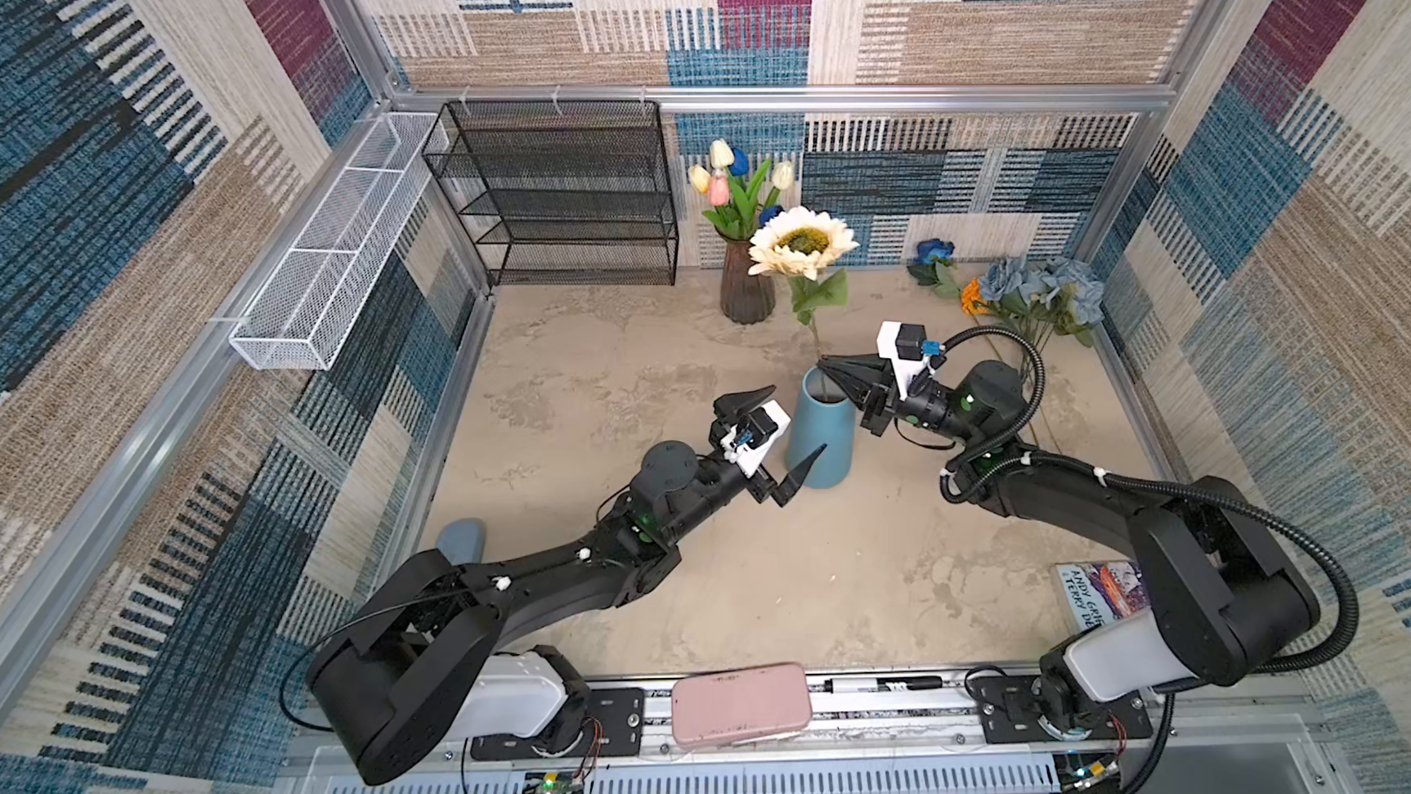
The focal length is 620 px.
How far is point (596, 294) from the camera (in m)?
1.207
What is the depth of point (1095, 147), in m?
1.089
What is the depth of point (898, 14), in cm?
89.5
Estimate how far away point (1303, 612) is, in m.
0.456
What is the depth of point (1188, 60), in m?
0.933
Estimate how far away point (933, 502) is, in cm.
93.2
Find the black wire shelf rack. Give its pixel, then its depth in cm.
(553, 191), 112.9 cm
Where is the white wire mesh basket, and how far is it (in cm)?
(382, 178), 89.3 cm
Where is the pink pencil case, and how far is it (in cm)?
(740, 704), 75.3 cm
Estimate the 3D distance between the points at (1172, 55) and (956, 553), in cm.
82.2
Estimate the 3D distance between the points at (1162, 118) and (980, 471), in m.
0.723
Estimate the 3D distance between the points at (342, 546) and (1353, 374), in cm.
126.1
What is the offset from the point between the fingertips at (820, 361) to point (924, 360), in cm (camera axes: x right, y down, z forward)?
10.4, -0.5, -9.0
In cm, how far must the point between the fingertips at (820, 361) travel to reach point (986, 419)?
20.4
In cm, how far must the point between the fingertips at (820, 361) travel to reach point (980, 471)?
22.0
